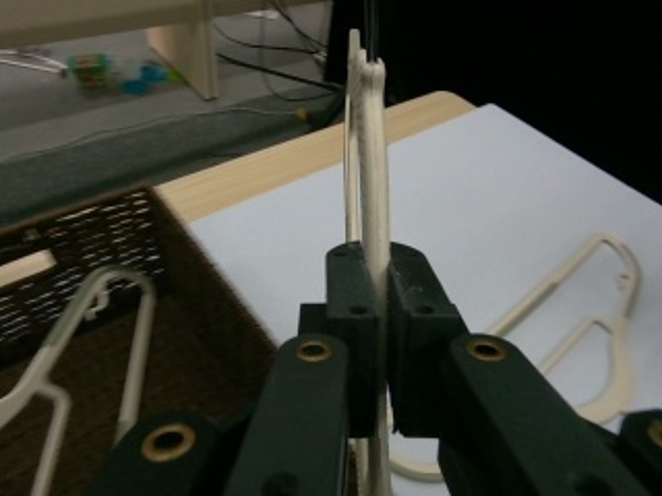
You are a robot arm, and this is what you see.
Operator: Find the distance between the spot at (466,455) and the camera. Answer in centimetres.
Robot: 6.9 cm.
Operator: Find the distance between the spot at (363,331) and the camera. Answer in centimetres.
Robot: 7.9 cm.
Operator: Find the distance between the spot at (284,23) and the camera. Answer in centimetres.
Robot: 238.4 cm.
Operator: Find the distance between the spot at (25,261) and the camera. Answer in centimetres.
Robot: 43.1 cm.
Operator: Find the distance between the spot at (44,408) and the camera. Answer in centimetres.
Robot: 34.2 cm.
Operator: Find the distance between the spot at (487,259) and the camera. Answer in centimetres.
Robot: 50.8 cm.
